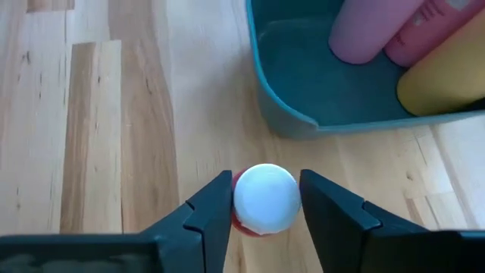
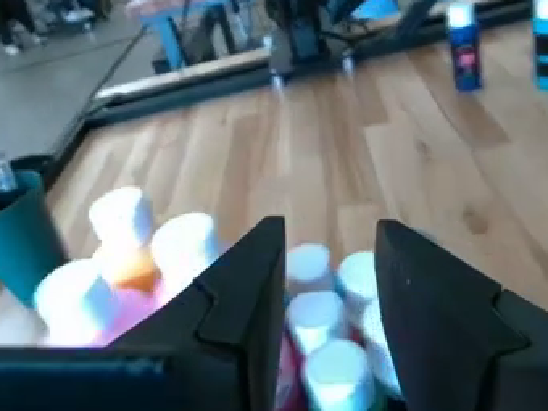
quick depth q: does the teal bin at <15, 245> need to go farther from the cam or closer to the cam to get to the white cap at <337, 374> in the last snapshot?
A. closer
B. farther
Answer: A
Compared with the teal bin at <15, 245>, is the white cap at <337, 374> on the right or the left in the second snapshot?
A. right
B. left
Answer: A
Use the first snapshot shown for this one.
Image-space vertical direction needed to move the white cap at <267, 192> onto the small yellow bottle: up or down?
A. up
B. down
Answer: A
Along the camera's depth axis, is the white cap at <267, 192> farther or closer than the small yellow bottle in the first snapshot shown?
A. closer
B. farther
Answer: A
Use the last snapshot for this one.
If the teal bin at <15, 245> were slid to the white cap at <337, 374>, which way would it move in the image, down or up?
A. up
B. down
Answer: B
